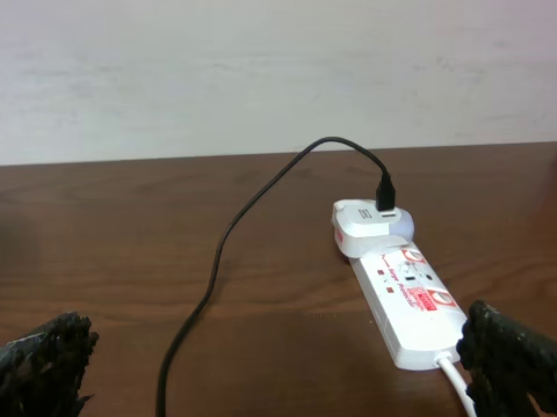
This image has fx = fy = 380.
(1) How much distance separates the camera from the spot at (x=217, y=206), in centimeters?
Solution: 47.3 centimetres
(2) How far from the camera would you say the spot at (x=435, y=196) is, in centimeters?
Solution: 49.3 centimetres
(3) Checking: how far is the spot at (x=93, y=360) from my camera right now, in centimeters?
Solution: 27.7 centimetres
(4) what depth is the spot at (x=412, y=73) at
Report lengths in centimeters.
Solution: 58.3 centimetres
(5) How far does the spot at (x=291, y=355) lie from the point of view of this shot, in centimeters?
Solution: 28.3 centimetres
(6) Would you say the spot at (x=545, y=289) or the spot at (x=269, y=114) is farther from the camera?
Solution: The spot at (x=269, y=114)
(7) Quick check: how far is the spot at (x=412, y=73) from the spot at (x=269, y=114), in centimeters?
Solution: 22.8 centimetres
